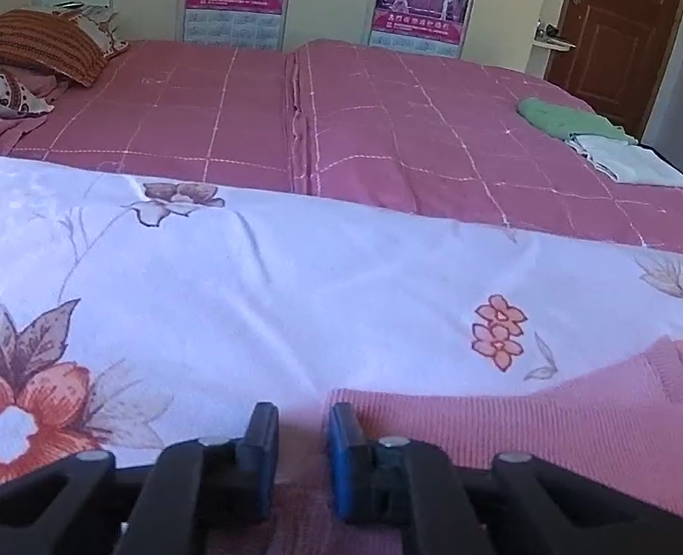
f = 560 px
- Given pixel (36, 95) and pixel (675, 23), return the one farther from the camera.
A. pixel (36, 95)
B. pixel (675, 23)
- B
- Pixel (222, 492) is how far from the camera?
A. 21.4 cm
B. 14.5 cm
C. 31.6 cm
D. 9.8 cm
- D
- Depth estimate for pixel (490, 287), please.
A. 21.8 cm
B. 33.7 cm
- A
